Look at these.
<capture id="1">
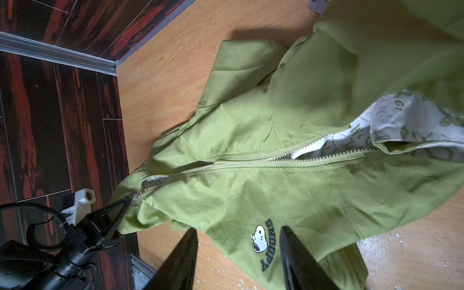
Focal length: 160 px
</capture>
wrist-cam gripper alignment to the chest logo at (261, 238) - Right 1.5 inches and down 5.2 inches
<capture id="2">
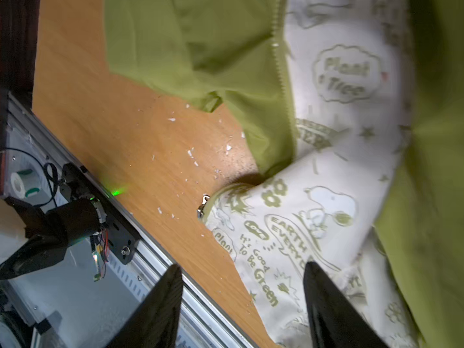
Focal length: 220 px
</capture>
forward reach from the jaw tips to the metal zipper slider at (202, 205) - 6.4 inches
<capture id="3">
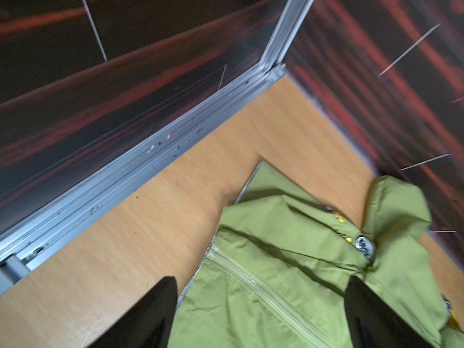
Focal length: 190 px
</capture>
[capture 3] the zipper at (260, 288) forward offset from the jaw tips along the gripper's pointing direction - 5.8 inches
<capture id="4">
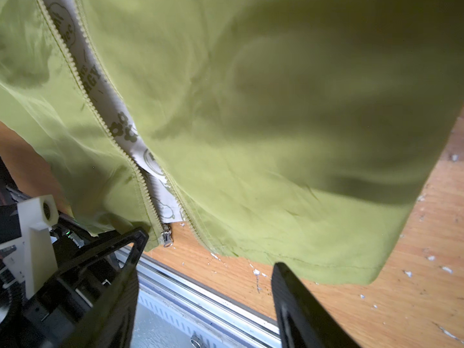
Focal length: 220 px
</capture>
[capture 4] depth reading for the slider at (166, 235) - 9.8 inches
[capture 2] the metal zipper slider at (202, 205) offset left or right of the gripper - Left 1.8 inches
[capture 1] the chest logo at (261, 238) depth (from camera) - 9.2 inches
